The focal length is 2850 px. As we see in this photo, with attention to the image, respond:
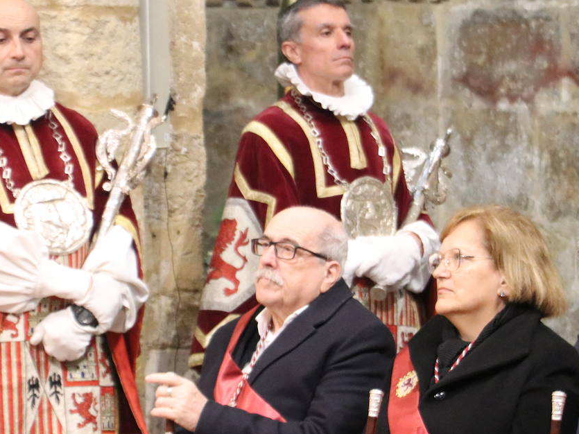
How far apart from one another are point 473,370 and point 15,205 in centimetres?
194

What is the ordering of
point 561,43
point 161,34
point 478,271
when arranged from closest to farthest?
point 478,271
point 161,34
point 561,43

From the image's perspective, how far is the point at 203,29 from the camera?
950cm

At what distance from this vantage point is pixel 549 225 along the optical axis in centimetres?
1152

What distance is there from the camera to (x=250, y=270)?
8.49 metres

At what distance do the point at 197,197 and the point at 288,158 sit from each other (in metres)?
0.83

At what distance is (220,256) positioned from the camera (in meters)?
8.53

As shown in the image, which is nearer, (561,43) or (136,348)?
(136,348)

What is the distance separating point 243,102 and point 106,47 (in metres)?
3.31

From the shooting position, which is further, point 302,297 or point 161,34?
point 161,34

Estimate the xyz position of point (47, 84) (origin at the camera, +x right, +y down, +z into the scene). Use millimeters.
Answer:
(-732, -400, 8647)

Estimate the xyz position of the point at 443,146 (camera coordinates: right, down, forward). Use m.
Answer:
(0.49, -0.22, 9.07)

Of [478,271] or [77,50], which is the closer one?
[478,271]

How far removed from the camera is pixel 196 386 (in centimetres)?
721

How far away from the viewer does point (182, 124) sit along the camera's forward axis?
9.30 m

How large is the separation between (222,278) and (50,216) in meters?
0.82

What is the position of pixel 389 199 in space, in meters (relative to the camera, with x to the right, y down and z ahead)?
(0.31, -0.05, 8.79)

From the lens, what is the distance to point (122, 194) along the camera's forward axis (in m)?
8.02

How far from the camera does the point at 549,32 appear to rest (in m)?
11.5

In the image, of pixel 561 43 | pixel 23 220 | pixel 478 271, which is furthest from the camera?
pixel 561 43

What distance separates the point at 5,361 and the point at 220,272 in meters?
0.98

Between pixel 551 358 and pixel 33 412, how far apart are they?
2005mm

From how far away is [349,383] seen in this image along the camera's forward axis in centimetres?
671
